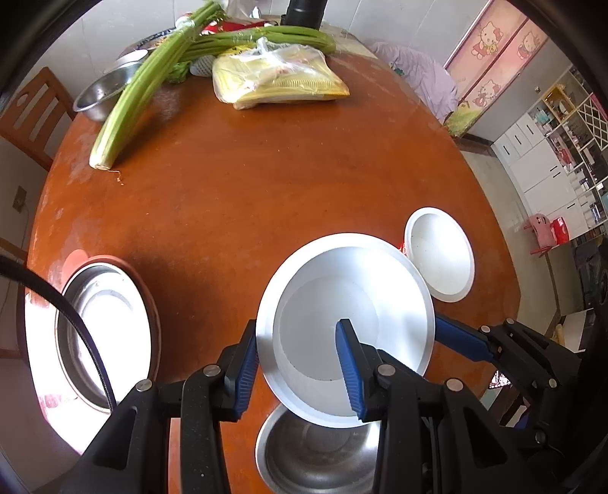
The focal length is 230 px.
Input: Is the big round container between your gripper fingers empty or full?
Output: It is empty.
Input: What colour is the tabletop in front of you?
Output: The tabletop is reddish-brown.
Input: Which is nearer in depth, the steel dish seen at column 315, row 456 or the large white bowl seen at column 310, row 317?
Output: The large white bowl.
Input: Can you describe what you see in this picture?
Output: My gripper is at a white bowl over a wooden table that also holds metal bowls, a smaller white container, green stalk vegetables and a yellowish plastic bag, with a room and shelves in the background.
